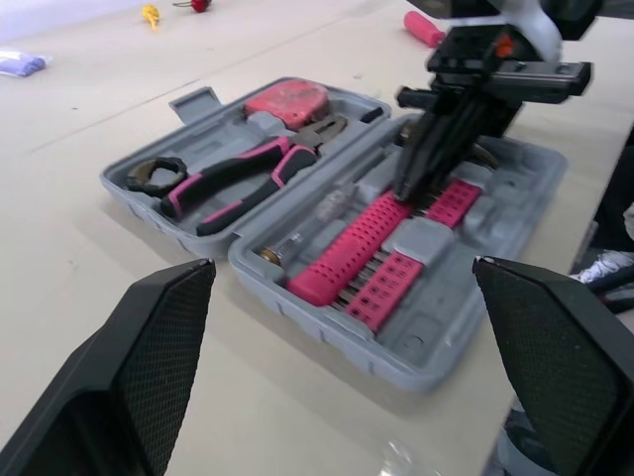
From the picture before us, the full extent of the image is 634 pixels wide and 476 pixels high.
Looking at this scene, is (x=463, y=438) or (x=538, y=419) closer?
(x=538, y=419)

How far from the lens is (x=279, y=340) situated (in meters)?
0.176

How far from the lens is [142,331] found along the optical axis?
6.4 centimetres

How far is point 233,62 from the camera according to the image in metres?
0.459

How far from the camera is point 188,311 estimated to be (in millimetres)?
84

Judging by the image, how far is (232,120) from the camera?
0.314m

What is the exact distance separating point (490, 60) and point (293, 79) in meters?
0.192

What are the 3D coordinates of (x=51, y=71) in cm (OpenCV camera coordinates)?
(-32.7, -20.8, 47.9)

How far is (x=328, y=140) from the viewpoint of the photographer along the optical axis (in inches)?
11.02

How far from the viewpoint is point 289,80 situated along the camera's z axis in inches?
13.62

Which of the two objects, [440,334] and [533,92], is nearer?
[440,334]

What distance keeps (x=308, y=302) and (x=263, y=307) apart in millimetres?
27

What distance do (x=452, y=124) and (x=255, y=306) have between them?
0.144 meters

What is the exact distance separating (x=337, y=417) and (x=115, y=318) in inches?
4.27

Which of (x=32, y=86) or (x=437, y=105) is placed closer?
(x=437, y=105)

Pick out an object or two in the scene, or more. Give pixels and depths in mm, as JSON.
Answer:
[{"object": "pink bit rack", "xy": [391, 289], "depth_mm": 179}, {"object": "black tape roll", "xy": [157, 175], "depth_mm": 267}, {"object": "pink-and-black pliers", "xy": [220, 179], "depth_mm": 251}, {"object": "pink tape measure", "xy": [288, 102], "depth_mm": 319}]

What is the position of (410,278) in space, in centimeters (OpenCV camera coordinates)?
(4.4, 1.8, 18.2)

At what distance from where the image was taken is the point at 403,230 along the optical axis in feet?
0.681
